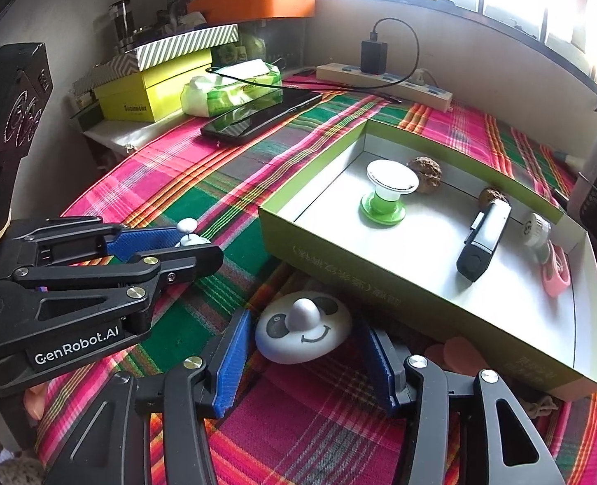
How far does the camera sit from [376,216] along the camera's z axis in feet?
0.529

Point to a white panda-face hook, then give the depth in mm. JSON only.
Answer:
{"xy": [303, 334], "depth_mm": 99}

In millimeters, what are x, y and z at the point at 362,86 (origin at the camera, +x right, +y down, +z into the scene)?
(111, -278, 378)

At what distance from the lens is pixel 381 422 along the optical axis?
8.9 cm

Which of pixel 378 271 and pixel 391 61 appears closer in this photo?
pixel 378 271

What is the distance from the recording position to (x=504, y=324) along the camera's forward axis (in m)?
0.111

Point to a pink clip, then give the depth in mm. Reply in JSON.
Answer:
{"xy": [457, 350], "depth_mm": 87}

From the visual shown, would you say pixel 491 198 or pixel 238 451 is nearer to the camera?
pixel 238 451

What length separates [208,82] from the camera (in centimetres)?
27.9

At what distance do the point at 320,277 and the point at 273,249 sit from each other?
0.101ft

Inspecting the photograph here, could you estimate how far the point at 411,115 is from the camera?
0.296 meters

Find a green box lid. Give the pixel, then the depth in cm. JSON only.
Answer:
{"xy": [387, 280], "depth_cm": 10.1}

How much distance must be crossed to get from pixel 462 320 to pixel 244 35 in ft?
1.868

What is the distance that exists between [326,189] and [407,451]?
0.170m

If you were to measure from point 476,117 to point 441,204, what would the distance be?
0.331 metres

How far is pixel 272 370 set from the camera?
109mm

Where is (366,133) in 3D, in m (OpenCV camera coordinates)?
(0.061, -0.099, 0.209)

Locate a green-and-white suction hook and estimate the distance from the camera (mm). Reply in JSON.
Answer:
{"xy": [387, 195], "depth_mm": 149}

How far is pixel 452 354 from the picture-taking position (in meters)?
0.086

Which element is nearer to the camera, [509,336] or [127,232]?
[509,336]

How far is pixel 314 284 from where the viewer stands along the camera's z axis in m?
0.139
